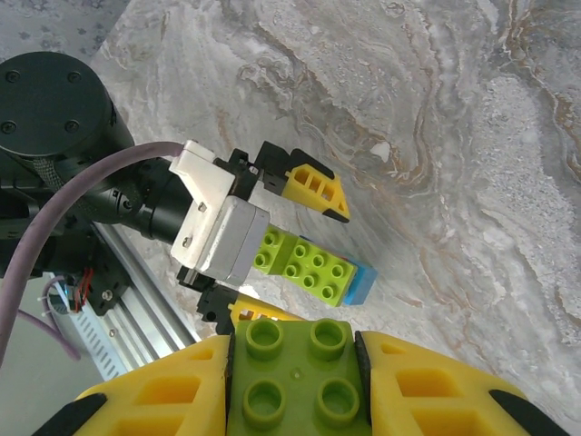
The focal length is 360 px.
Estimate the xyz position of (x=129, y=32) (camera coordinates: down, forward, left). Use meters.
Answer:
(-0.306, 0.576, 0.267)

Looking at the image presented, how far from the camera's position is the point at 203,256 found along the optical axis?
0.176 m

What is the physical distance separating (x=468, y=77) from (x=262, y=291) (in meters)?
0.298

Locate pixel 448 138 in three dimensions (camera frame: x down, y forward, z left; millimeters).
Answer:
(-75, 333, -148)

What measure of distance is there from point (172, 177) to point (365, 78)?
24.6cm

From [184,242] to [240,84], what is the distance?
1.068 feet

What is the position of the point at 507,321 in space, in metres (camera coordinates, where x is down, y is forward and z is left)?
(0.084, 0.287, -0.177)

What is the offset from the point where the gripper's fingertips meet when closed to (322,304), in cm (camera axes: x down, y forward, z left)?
(5.2, 26.5, -3.0)

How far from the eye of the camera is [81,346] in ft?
1.622

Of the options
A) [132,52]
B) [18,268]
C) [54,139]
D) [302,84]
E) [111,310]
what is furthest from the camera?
[132,52]

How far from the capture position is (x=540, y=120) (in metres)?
0.303

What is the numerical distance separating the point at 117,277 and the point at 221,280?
1.166ft

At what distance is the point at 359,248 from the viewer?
35.1 cm

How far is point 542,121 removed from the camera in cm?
30.2

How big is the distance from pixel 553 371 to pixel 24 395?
0.670 m

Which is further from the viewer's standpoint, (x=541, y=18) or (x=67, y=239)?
(x=67, y=239)

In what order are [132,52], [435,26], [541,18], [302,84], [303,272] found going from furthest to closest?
[132,52] > [302,84] > [435,26] > [541,18] > [303,272]

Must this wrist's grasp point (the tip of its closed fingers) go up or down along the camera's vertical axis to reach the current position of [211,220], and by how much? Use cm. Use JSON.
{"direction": "up", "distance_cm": 3.4}

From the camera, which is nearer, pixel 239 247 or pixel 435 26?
pixel 239 247

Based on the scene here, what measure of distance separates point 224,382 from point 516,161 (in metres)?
0.326

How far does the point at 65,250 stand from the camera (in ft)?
1.528

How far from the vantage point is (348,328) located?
90 millimetres

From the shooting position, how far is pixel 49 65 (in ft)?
0.563

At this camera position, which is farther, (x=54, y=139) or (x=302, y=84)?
(x=302, y=84)

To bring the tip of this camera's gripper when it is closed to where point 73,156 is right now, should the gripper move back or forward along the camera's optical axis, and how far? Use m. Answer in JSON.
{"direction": "forward", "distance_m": 0.076}

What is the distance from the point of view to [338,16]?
16.13 inches

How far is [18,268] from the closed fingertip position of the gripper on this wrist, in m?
0.099
